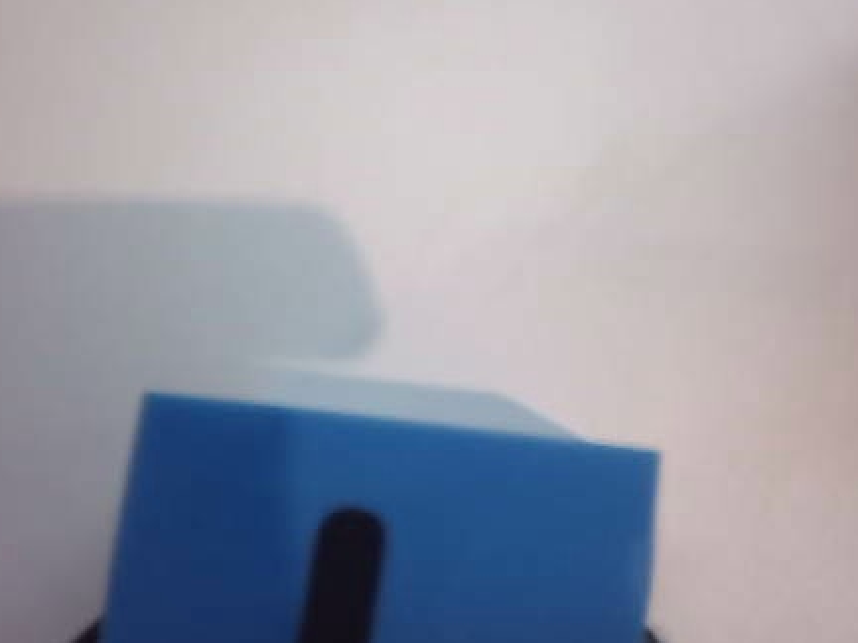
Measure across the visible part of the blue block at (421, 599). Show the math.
Real span ~ 4.9 cm
Endpoints: (113, 571), (642, 619)
Apparent span = sqrt((642 - 113)**2 + (619 - 571)**2) = 531 px
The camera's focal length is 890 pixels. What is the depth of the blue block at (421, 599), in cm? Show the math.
Depth = focal length * real span / apparent span = 890 * 4.9 / 531 = 8.2 cm
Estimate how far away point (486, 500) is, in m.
0.085
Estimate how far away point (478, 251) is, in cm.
14.1
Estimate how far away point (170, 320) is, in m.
0.140
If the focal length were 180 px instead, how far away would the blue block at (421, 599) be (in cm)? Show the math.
Depth = focal length * real span / apparent span = 180 * 4.9 / 531 = 1.7 cm
